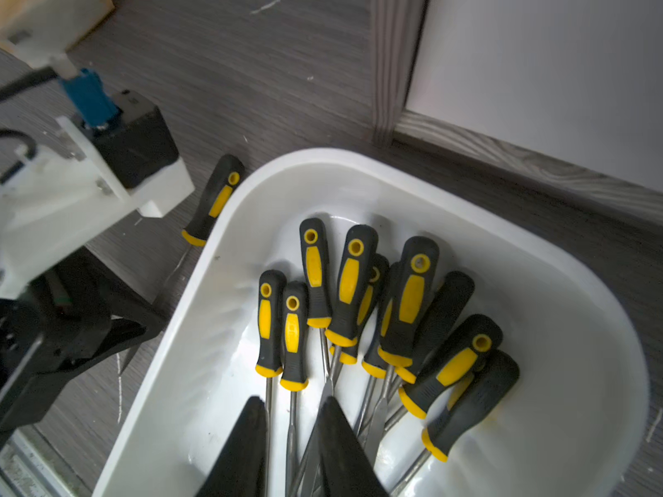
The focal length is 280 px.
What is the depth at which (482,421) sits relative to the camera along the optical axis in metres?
0.151

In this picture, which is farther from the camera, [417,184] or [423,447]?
[423,447]

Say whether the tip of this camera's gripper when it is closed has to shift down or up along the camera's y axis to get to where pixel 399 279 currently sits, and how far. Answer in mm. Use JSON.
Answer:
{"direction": "up", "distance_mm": 37}

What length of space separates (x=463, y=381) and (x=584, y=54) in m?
0.130

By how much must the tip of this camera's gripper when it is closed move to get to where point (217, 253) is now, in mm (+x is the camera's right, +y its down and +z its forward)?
(-42, -49, 30)

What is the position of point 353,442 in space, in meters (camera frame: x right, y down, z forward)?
(0.005, 0.042, 0.065)

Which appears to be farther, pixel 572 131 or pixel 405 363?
pixel 405 363

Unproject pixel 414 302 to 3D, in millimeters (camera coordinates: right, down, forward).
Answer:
(38, 24, 139)

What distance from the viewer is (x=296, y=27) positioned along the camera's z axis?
0.617 ft

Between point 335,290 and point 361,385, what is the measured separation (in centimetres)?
5.5

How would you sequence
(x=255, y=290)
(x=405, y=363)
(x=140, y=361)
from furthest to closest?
(x=140, y=361) → (x=255, y=290) → (x=405, y=363)

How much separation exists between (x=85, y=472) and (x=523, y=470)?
309 millimetres

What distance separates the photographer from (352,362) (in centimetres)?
16.3

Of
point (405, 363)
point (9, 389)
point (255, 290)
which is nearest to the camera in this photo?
point (9, 389)

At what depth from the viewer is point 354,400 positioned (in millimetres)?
171

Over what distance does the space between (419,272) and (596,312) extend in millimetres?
58

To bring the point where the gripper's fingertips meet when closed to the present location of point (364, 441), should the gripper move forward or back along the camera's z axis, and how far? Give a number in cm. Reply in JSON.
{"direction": "back", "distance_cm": 2.0}

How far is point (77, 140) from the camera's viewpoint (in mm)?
98

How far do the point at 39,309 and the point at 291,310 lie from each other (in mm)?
113

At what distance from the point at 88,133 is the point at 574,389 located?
210mm

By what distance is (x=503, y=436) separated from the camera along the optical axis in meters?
0.140

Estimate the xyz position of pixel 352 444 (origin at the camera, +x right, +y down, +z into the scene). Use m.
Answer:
(0.004, 0.042, 0.065)

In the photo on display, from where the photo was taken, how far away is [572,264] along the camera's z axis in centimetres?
10.0

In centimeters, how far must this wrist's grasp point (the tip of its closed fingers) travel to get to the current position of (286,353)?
7.4

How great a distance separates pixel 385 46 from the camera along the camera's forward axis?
0.093 meters

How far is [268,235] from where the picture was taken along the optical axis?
15.6 cm
